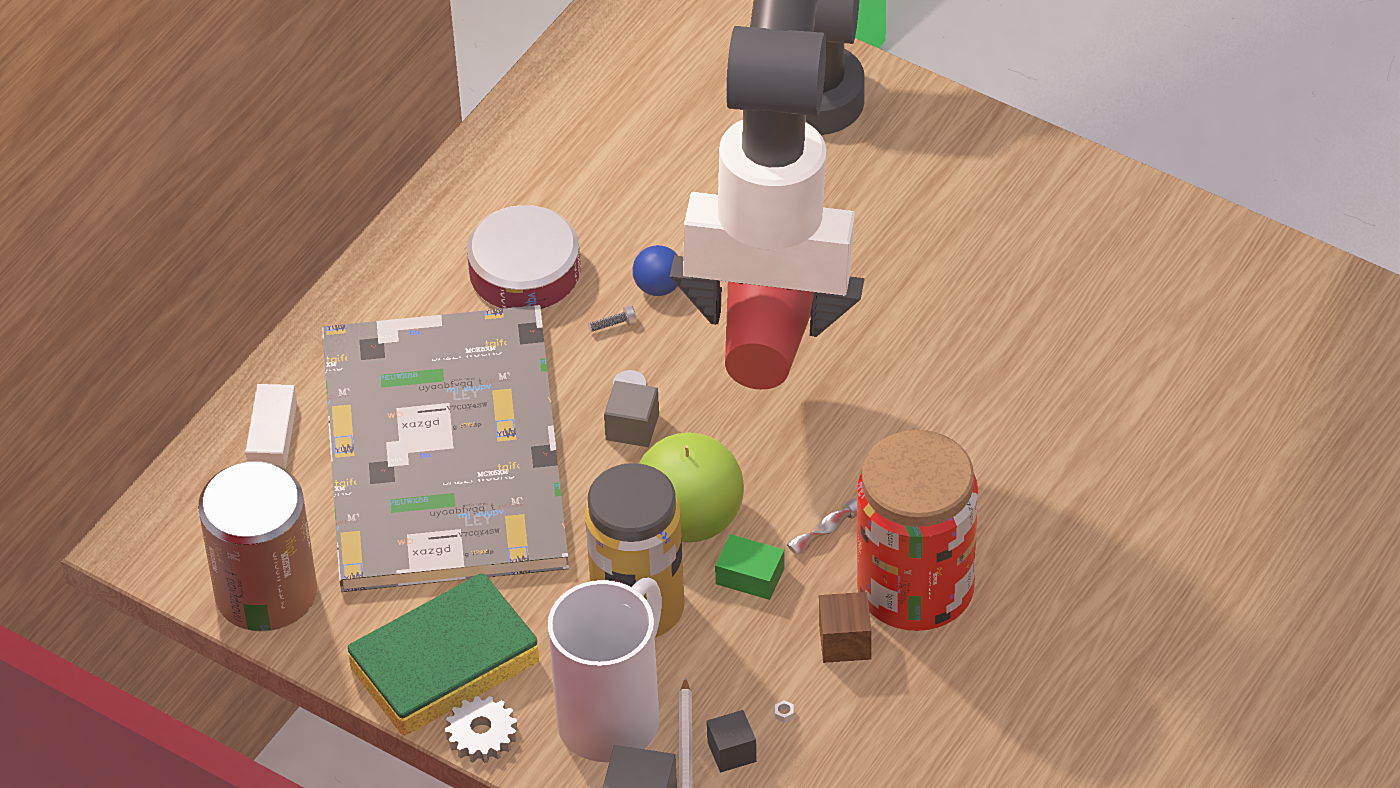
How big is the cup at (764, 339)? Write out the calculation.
Real span ~ 7.4 cm
Opposite edges: (758, 389), (771, 287)
Span in the image = sqrt((771 - 758)**2 + (389 - 287)**2) = 103 px
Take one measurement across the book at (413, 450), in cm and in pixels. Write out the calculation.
Real span ~ 16.4 cm
Opposite edges: (331, 459), (554, 437)
Span in the image = sqrt((554 - 331)**2 + (459 - 437)**2) = 224 px
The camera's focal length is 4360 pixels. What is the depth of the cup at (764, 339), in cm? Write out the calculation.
Distance from the camera = focal length * real span / span in the image = 4360 * 7.4 / 103 = 313.2 cm
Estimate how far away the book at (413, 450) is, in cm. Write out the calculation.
Distance from the camera = focal length * real span / span in the image = 4360 * 16.4 / 224 = 319.2 cm
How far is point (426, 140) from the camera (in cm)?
385.2
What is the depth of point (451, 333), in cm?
327.3
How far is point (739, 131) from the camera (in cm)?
305.0
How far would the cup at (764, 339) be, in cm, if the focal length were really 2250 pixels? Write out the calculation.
Distance from the camera = focal length * real span / span in the image = 2250 * 7.4 / 103 = 161.7 cm
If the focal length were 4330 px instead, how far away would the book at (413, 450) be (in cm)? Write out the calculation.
Distance from the camera = focal length * real span / span in the image = 4330 * 16.4 / 224 = 317.0 cm
